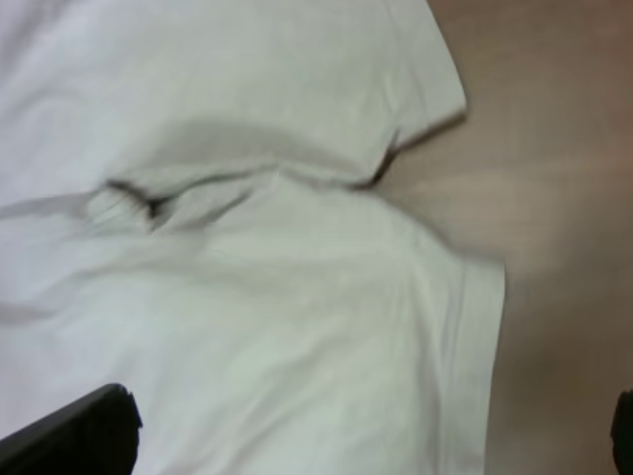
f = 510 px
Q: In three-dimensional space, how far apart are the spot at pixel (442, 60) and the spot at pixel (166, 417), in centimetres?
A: 33.5
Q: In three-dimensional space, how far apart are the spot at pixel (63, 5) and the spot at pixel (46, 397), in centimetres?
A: 33.7
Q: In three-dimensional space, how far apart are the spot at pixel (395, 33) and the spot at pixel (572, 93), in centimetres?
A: 13.2
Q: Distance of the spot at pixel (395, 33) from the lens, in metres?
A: 0.364
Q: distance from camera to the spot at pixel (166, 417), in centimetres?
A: 40.3
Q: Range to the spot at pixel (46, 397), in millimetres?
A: 442
